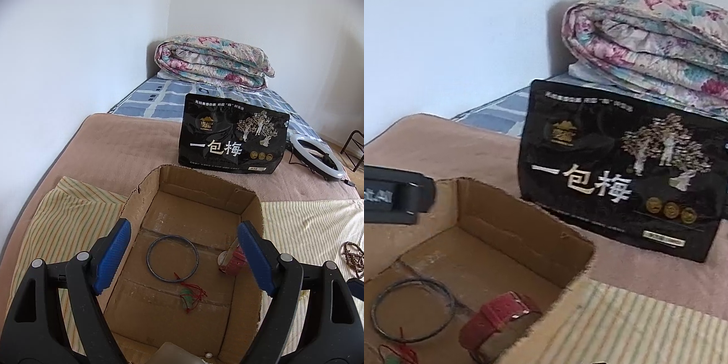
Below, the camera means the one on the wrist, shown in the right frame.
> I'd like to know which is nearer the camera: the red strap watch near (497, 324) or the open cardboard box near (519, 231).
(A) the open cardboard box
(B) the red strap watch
B
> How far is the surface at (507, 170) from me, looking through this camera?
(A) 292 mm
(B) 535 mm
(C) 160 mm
B
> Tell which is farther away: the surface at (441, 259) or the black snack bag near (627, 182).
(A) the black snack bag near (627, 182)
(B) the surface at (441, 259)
A
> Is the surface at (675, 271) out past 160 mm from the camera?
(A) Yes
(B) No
A
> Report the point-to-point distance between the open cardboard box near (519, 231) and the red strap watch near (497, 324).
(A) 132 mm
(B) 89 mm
A
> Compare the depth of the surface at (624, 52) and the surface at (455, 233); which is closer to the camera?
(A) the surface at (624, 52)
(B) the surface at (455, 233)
B
